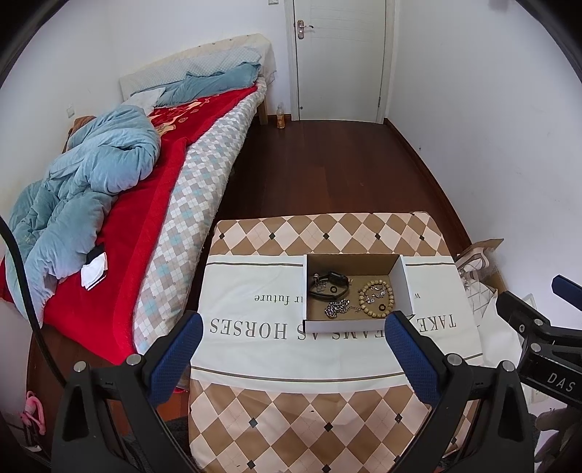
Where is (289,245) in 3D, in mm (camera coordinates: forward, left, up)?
(485, 8, 3)

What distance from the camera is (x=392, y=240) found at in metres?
0.481

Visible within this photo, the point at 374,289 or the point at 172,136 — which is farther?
the point at 172,136

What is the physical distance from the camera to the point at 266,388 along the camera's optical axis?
312 millimetres

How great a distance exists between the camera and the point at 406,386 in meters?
0.293

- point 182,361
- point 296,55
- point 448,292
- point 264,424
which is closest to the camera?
point 182,361

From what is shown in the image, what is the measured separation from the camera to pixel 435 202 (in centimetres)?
122.0

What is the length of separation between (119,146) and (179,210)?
362 mm

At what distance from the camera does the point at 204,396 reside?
0.298 m

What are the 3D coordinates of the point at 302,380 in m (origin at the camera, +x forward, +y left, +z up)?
(0.319, -0.015, -0.218)

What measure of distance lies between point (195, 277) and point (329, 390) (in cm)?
41.4

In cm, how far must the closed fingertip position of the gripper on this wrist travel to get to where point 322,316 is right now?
27.6

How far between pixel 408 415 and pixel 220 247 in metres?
0.514

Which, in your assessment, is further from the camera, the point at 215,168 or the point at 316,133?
the point at 316,133

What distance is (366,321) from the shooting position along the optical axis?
0.311 metres

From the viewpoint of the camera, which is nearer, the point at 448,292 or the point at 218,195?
the point at 448,292

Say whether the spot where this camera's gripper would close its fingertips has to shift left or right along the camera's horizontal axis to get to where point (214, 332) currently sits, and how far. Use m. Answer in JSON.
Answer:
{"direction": "left", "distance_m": 0.145}

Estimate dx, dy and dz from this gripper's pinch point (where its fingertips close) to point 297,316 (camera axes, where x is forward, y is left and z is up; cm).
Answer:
(25.9, -0.8, -8.9)

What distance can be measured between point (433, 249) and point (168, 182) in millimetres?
753

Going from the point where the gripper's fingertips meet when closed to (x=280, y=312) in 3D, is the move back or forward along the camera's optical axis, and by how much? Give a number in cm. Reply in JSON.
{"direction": "forward", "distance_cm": 26.3}

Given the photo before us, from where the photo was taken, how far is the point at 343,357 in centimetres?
34.0

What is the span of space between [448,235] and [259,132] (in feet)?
5.643

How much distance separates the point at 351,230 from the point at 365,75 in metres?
1.925

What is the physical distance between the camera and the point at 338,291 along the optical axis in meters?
0.415

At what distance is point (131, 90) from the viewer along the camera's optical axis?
1379mm

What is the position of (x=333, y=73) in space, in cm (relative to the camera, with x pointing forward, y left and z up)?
(154.9, -36.2, 156.6)

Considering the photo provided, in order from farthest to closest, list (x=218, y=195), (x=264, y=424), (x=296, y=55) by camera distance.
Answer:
(x=296, y=55) → (x=218, y=195) → (x=264, y=424)
